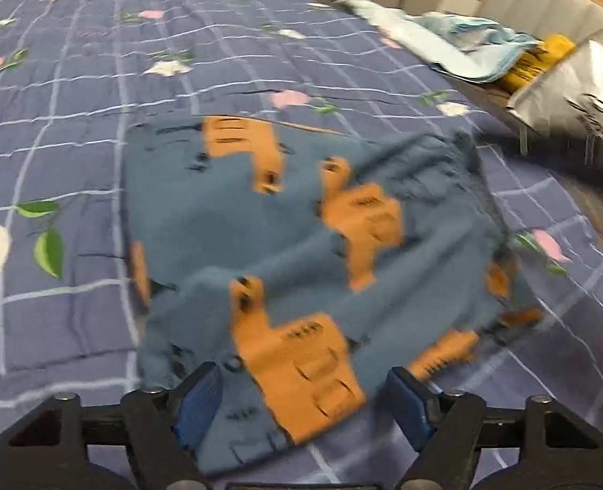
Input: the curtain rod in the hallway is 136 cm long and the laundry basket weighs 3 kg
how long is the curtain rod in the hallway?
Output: the curtain rod is 136 cm long.
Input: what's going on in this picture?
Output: a gripper is over a bed where a blue and orange patterned cloth is spread out, with another pale blue fabric and something yellow towards the back.
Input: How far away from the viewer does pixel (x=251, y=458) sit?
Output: 5.3 in.
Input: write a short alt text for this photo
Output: a blue cloth with an orange pattern lies on a purple checked bedspread in front of a robot gripper.
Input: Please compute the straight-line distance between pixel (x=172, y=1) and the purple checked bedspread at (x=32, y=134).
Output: 19.2 in.
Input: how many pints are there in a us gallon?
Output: there are 8 pints in a us gallon.
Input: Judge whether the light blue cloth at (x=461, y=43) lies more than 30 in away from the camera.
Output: Yes.
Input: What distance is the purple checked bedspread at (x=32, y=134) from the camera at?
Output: 9.9 in.
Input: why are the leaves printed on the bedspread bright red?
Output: they aren't red, the leaves on the bedspread are green.
